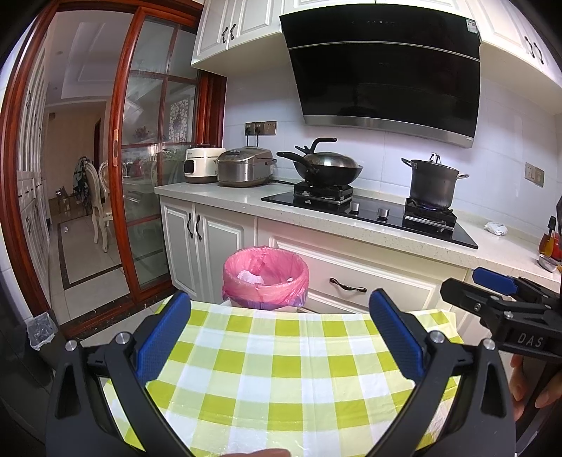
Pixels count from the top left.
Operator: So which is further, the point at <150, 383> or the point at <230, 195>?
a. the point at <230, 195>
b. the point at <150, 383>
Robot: a
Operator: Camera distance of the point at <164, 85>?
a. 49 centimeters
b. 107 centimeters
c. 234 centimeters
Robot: b
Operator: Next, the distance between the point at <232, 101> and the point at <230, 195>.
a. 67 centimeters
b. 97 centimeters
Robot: b
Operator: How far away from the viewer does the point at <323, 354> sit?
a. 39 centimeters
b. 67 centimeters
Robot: a
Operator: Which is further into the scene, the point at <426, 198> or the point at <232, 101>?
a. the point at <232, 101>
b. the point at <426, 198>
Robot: a
